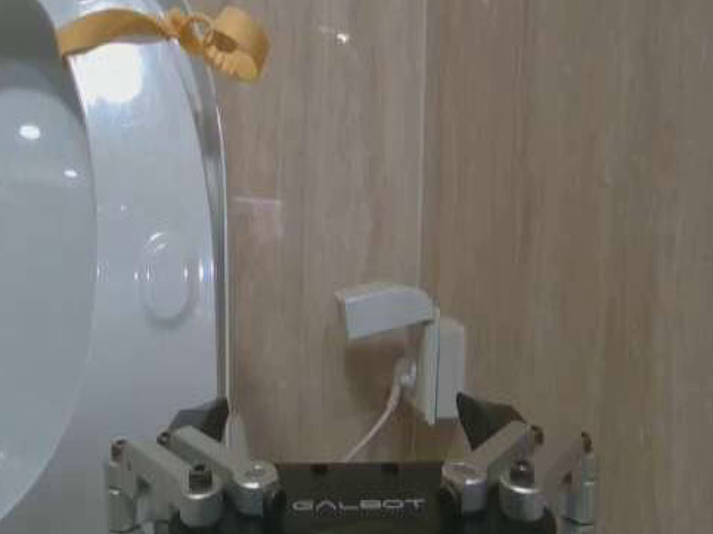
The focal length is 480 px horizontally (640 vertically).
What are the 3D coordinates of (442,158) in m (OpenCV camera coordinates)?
(0.119, -0.115, 0.679)

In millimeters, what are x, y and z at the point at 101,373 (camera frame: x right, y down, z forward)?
(-158, 50, 285)

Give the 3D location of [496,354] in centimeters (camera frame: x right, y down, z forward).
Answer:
(16.3, 7.7, 57.0)

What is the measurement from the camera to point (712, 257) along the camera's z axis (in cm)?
32.1

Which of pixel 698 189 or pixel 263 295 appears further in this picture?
pixel 263 295

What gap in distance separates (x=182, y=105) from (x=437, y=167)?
1.352 feet

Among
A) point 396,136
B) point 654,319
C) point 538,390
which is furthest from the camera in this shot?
point 396,136

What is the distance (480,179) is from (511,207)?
81mm

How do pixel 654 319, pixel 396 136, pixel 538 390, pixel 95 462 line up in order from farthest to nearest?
pixel 396 136 > pixel 538 390 > pixel 654 319 > pixel 95 462

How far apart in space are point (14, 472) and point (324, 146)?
0.451 metres

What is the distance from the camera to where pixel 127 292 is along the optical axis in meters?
0.298

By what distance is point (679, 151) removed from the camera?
343mm

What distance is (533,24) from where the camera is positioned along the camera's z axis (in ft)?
1.670

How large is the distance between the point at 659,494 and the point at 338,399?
37.4cm

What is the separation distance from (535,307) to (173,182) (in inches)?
14.36

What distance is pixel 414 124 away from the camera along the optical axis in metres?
0.679

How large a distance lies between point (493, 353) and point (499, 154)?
17.6cm

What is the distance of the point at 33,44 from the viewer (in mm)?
364

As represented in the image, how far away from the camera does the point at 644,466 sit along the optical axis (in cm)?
37.2

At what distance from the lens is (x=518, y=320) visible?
529 mm

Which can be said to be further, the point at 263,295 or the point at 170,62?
the point at 263,295

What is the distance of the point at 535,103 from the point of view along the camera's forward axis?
0.506 metres

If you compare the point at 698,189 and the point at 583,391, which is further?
the point at 583,391
